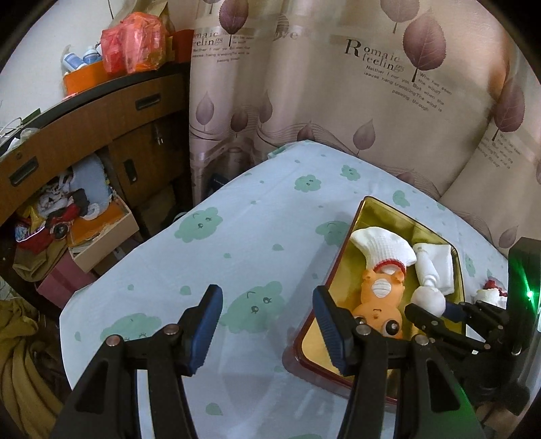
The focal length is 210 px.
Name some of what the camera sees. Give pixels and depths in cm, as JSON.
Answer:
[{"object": "pale blue cloud-print sheet", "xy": [237, 236], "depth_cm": 24.6}]

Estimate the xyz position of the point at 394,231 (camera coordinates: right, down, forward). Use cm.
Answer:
(18.9, -0.2, 26.8)

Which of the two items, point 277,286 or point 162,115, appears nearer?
point 277,286

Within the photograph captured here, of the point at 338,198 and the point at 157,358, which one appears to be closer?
the point at 157,358

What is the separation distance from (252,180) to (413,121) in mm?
375

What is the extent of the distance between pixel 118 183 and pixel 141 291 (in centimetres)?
59.7

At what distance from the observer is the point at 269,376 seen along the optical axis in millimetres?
143

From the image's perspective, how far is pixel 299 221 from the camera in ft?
0.919

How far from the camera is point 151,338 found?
0.067 meters

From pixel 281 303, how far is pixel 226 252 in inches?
3.29

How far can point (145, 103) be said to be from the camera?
0.453 m

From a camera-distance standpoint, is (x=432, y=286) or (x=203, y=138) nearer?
(x=432, y=286)

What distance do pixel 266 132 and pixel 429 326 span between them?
0.550 metres

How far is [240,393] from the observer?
0.129m

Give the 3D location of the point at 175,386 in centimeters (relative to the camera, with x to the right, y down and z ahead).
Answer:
(-2.8, 4.7, 4.6)

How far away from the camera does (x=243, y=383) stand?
13.6cm

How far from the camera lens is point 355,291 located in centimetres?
21.0

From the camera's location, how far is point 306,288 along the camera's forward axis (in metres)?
0.208
